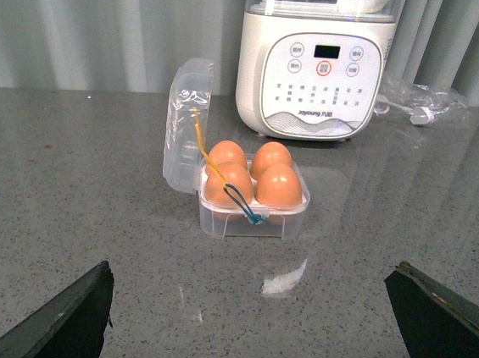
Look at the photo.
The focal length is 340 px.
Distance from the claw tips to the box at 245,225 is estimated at 19.9 centimetres.
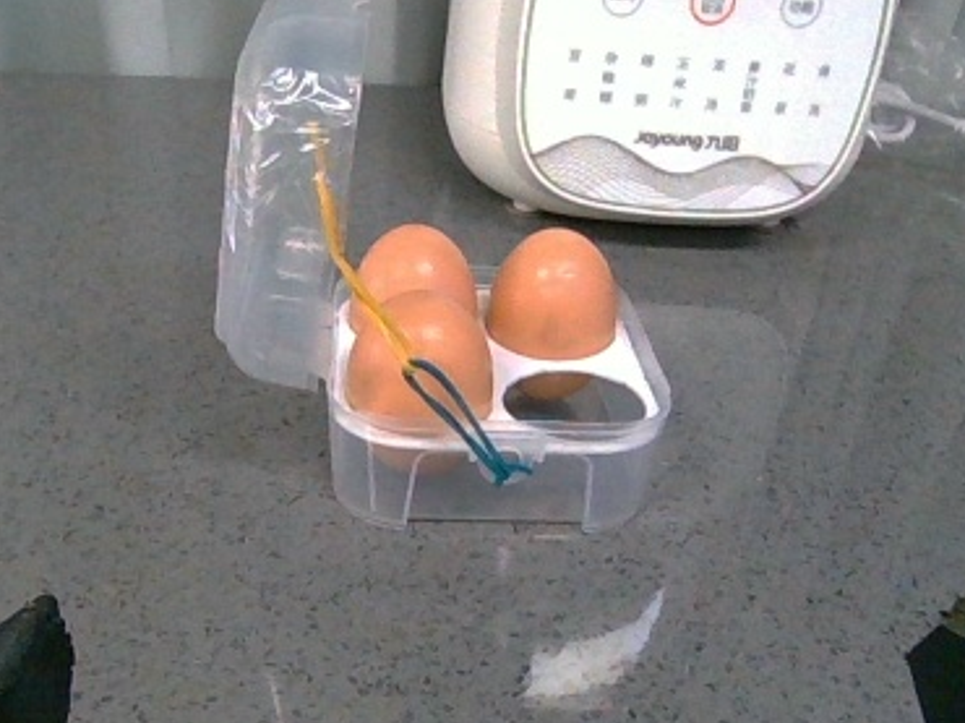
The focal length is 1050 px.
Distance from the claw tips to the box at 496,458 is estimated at 18.6 centimetres.
